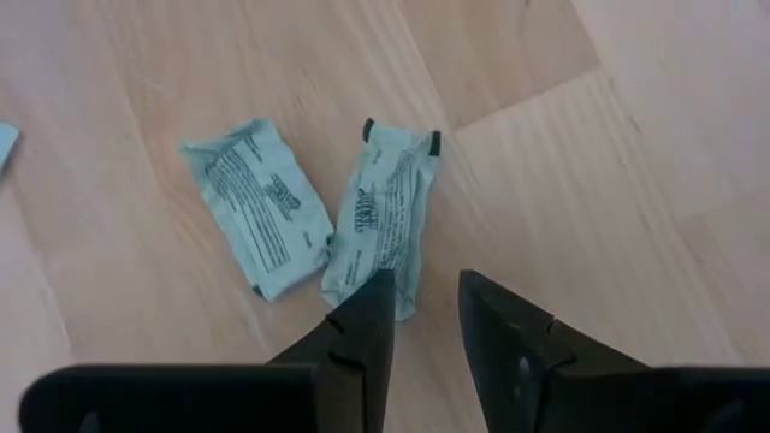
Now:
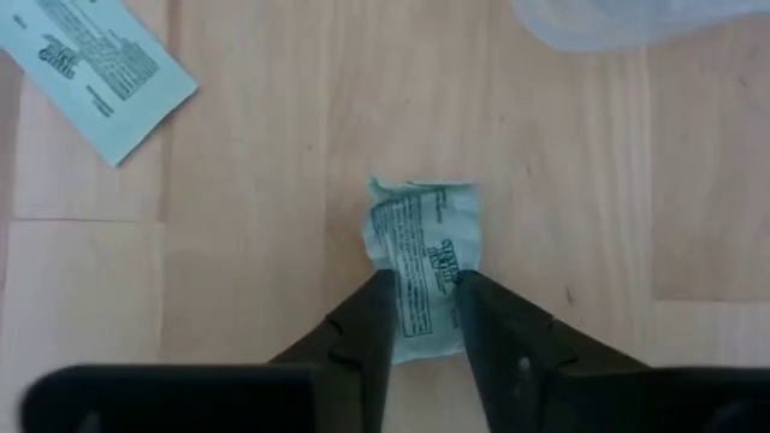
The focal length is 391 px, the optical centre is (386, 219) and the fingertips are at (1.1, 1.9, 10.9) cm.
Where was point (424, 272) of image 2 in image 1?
[269, 209]
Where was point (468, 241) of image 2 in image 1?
[288, 166]
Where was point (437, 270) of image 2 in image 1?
[278, 203]
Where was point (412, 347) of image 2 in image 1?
[276, 272]
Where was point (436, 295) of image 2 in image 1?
[284, 224]
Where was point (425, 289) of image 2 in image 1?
[272, 223]
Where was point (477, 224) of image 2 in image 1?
[286, 148]
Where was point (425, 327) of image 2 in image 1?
[283, 258]
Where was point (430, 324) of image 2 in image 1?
[287, 253]
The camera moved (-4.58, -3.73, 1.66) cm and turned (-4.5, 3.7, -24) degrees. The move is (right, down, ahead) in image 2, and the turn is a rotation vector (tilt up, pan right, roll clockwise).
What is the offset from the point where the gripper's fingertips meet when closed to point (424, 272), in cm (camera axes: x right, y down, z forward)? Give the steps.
In image 1: (269, 209)
Lens distortion: small
Corrected for the turn = (269, 209) rotated by (4.5, -3.7, 24) degrees = (262, 125)
Parallax in x = 262 - 424 = -162 px
Pixels from centre = 262 - 386 = -124 px
Depth = (focal length × move right - pixels from centre × move ahead) / parallax = (391 × (-4.58) - (-124) × 1.66) / (-162) = (-1790.78 - (-205.84)) / (-162) = -1584.94 / (-162) = 9.8 cm
Right of the camera = (x - centre x) × depth / focal length = (424 - 386) × 9.8 / 391 = 1.0 cm
Down from the camera = (y - centre y) × depth / focal length = (272 - 219) × 9.8 / 391 = 1.3 cm
From the fingertips = (right, down, depth) - fingertips = (1.0, 1.3, 9.8) - (1.1, 1.9, 10.9) = (-0.1, -0.6, -1.1) cm
If I closed now, would that point be between the fingertips? yes
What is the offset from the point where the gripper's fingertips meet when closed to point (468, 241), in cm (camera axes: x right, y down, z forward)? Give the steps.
In image 1: (288, 166)
Lens distortion: small
Corrected for the turn = (288, 166) rotated by (4.5, -3.7, 24) degrees = (297, 92)
Parallax in x = 297 - 468 = -171 px
Pixels from centre = 297 - 386 = -89 px
Depth = (focal length × move right - pixels from centre × move ahead) / parallax = (391 × (-4.58) - (-89) × 1.66) / (-171) = (-1790.78 - (-147.74)) / (-171) = -1643.04 / (-171) = 9.6 cm
Right of the camera = (x - centre x) × depth / focal length = (468 - 386) × 9.6 / 391 = 2.0 cm
Down from the camera = (y - centre y) × depth / focal length = (241 - 219) × 9.6 / 391 = 0.5 cm
From the fingertips = (right, down, depth) - fingertips = (2.0, 0.5, 9.6) - (1.1, 1.9, 10.9) = (0.9, -1.4, -1.3) cm
If I closed now, would that point be between the fingertips? maybe
